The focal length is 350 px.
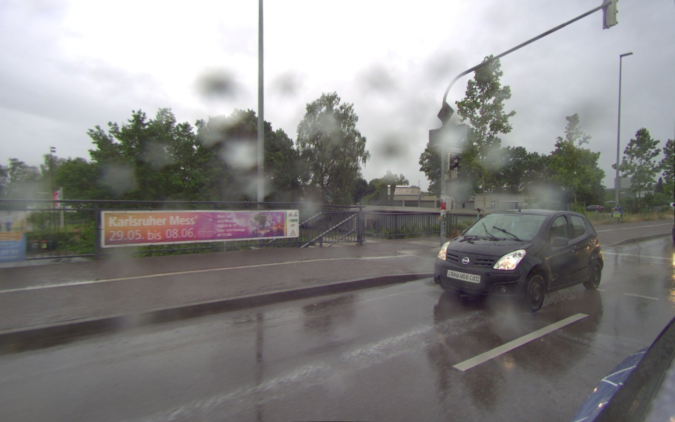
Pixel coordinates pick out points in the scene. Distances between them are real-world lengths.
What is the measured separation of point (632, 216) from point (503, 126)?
17.7 m

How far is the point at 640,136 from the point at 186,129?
4345 cm

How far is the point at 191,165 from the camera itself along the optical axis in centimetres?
3604

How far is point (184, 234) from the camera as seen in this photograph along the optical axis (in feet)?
28.6

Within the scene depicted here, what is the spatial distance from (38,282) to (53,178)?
34.0 m

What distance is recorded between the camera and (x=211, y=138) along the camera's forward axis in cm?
3559

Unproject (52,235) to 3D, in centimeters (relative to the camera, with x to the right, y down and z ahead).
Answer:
(-592, 57, 736)

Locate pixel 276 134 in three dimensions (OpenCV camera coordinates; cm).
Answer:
(-663, -810, 4073)

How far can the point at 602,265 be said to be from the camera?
6513 millimetres

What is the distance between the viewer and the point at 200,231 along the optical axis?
8940 mm

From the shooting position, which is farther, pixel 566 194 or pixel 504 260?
pixel 566 194

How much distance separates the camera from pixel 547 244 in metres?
5.29

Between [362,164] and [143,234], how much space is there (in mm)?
35442

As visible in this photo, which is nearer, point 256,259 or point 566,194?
point 256,259

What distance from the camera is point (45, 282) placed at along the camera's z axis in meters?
5.77

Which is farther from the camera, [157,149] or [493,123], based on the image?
[157,149]

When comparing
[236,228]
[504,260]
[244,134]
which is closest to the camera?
[504,260]

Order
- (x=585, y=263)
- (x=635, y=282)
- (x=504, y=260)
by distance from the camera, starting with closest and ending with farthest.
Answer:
(x=504, y=260) < (x=585, y=263) < (x=635, y=282)

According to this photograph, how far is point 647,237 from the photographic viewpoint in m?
15.9

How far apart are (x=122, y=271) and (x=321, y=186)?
3863 cm

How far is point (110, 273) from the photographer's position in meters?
6.35

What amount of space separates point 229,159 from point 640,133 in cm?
3897

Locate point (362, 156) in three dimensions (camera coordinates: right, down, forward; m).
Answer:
(3.64, -5.91, 42.67)
